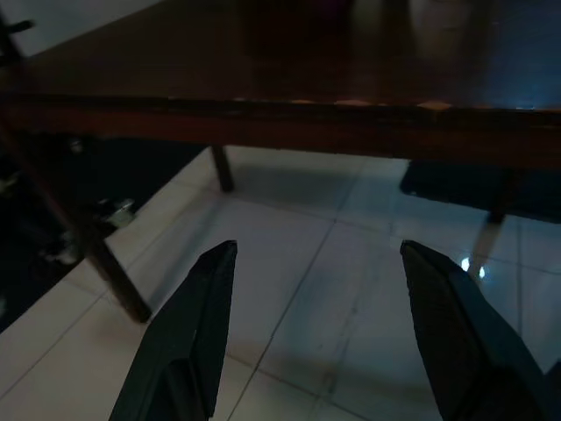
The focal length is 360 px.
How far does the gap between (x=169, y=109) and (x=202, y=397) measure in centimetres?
41.5

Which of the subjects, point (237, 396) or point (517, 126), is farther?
point (237, 396)

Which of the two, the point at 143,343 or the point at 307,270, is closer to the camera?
the point at 143,343

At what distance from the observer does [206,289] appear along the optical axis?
0.265ft

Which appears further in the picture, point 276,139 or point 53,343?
point 53,343

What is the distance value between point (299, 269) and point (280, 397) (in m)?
0.345

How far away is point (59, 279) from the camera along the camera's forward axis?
1.108 m

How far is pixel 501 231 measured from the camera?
105.5 centimetres

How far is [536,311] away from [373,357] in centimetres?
41.4

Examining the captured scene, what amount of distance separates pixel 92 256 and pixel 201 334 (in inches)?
33.37

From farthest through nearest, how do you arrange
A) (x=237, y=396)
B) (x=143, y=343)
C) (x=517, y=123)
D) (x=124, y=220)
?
(x=124, y=220), (x=237, y=396), (x=517, y=123), (x=143, y=343)

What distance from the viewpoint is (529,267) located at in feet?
3.125

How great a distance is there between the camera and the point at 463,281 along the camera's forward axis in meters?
0.084

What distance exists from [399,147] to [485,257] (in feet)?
2.645

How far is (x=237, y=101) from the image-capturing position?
0.390 meters

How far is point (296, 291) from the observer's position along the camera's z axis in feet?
3.200

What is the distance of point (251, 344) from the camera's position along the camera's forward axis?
34.79 inches

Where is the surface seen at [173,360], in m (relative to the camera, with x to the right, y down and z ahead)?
(-0.020, 0.029, 0.066)

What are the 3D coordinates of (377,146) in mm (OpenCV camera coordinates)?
(98, -59, 362)

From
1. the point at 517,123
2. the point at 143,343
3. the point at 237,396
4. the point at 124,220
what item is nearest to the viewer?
the point at 143,343

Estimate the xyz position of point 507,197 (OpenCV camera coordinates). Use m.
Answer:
(0.657, -0.019, 1.029)

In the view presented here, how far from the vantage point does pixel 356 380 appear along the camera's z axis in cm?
79.7

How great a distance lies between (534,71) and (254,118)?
27.7 cm
